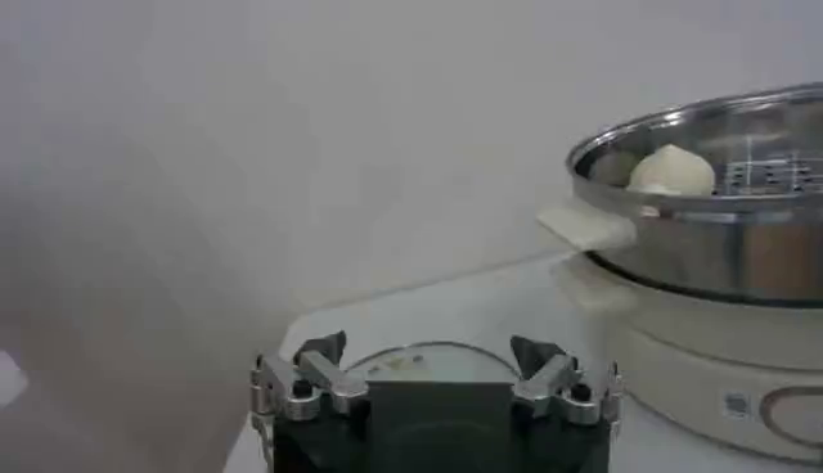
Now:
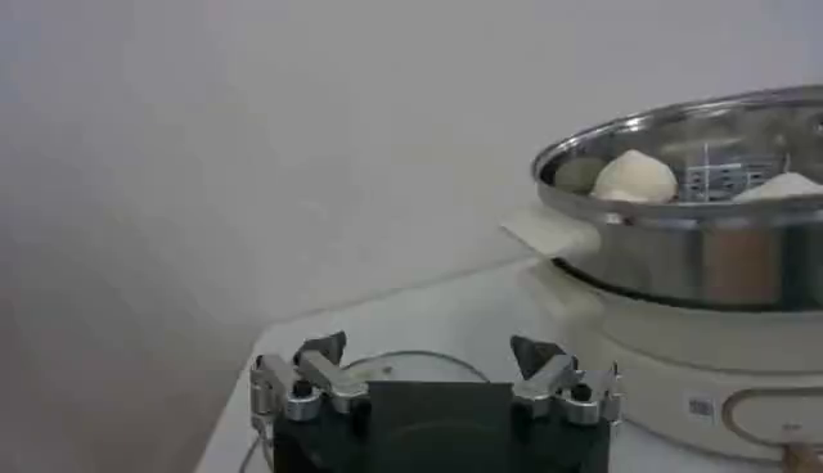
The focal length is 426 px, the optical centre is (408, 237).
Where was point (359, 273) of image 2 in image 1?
[390, 264]
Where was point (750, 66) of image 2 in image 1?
[802, 56]
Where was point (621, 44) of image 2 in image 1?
[661, 36]
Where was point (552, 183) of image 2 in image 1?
[587, 176]
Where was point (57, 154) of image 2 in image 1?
[110, 147]
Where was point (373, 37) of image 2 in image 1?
[409, 33]
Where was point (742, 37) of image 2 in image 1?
[794, 27]
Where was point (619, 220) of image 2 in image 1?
[655, 213]
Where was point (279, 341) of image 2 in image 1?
[312, 328]
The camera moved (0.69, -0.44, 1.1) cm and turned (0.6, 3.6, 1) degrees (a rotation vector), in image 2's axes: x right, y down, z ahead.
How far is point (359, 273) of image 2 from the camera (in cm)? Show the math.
Same point in image 1: (390, 264)
Lens distortion: small
Corrected for the turn = (390, 264) rotated by (-0.6, -3.6, -1) degrees = (364, 269)
Disparity in x = 364 - 359 = 5 px, too small to triangulate
Estimated depth: about 70.6 cm
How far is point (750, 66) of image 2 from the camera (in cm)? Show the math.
Same point in image 1: (802, 56)
Lens distortion: small
Corrected for the turn = (802, 56) rotated by (-0.6, -3.6, -1) degrees = (751, 64)
Disparity in y = 64 - 66 = -2 px, too small to triangulate
Estimated depth: about 59.2 cm
